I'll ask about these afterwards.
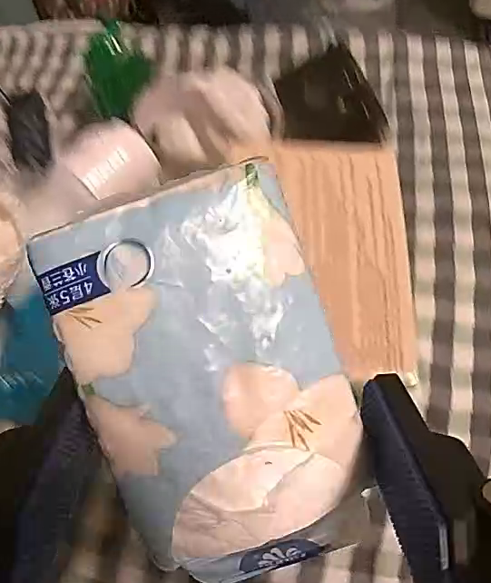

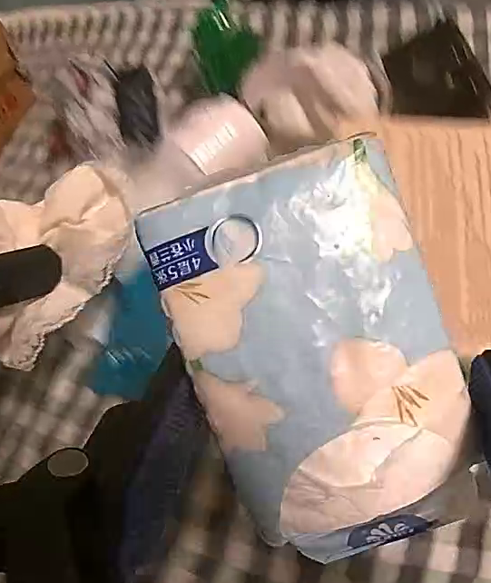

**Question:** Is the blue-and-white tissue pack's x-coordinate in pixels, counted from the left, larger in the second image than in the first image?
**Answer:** Yes.

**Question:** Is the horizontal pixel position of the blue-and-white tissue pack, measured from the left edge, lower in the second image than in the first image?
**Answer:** No.

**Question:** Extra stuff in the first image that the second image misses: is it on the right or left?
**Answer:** Right.

